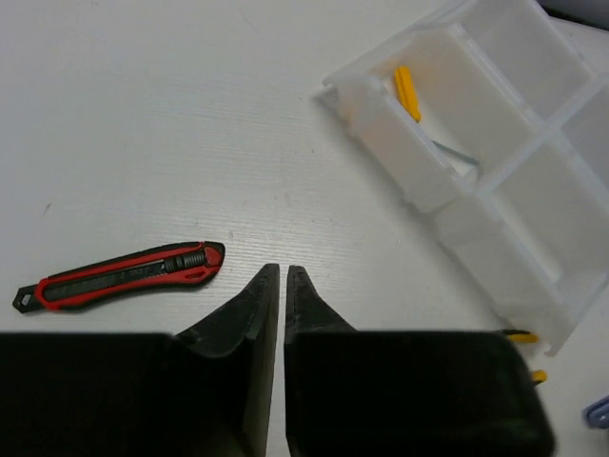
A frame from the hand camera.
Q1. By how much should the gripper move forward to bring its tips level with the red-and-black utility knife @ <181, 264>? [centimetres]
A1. 9

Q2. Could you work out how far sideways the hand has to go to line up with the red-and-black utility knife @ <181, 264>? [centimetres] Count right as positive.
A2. -9

